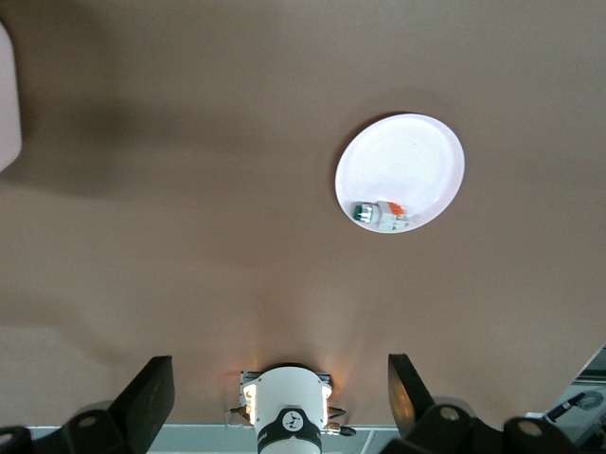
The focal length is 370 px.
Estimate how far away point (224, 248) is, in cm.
59.0
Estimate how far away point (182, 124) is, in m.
0.480
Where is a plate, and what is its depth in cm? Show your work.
Pixel: (404, 161)
Endpoints: (339, 204), (459, 143)
Span in the image = √((459 - 339)² + (204 - 143)²) = 135 px
Physical span ≈ 18.6 cm
Distance = focal length · physical span / span in the image = 370 · 18.6 / 135 = 51.0 cm
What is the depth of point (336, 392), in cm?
82.1
